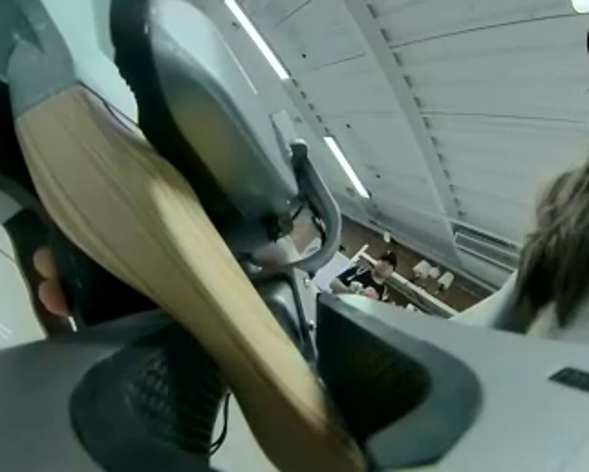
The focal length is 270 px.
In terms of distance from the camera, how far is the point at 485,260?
301.0 cm

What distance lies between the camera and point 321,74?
2.997 m

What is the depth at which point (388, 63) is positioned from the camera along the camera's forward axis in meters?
1.998

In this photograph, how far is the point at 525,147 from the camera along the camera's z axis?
5.906 ft

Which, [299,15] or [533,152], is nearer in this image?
[533,152]

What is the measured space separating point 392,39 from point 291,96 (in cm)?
224.7

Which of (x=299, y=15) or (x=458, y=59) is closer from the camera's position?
(x=458, y=59)

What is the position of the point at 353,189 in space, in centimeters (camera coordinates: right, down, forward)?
(93.8, -70.8, 426.4)

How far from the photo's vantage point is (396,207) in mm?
4184

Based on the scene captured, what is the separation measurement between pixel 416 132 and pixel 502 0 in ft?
4.685

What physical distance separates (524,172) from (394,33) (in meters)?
1.652

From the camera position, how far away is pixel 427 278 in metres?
3.364

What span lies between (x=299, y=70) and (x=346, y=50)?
43.22 inches

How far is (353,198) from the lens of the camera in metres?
4.435

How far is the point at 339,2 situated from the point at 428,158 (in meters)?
1.745

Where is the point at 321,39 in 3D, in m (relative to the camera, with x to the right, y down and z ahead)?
(0.314, -2.059, 2.440)

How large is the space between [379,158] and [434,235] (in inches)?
53.19

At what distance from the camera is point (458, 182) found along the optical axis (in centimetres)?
280.4

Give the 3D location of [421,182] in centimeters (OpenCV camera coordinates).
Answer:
(161.6, -62.7, 331.0)

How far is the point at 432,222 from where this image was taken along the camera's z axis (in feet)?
11.930
